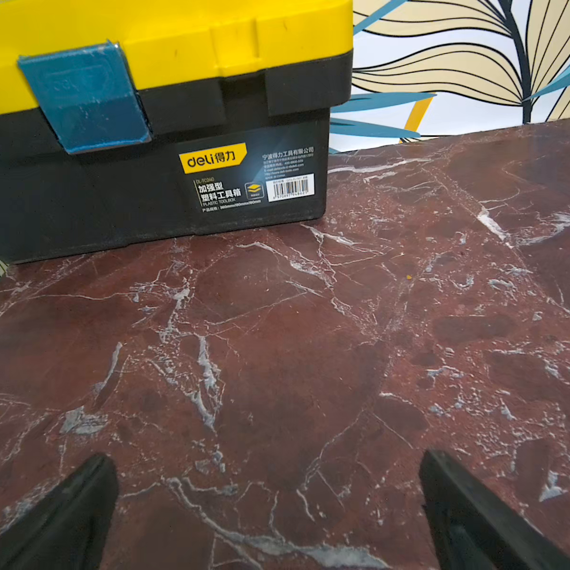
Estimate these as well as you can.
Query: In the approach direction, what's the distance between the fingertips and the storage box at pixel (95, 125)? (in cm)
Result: 18 centimetres.
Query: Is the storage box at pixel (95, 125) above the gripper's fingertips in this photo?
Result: Yes.
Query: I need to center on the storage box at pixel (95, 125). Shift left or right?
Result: Left.
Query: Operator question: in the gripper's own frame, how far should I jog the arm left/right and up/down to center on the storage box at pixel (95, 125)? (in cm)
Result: 12 centimetres to the left; 8 centimetres up.
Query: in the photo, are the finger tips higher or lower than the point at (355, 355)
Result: Lower.
